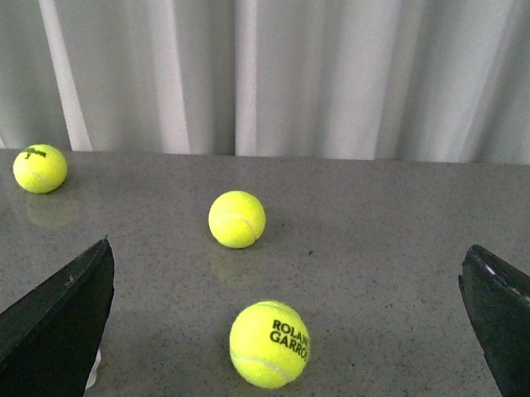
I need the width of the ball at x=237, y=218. 2.6 inches.
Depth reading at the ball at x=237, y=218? 18.6 inches.
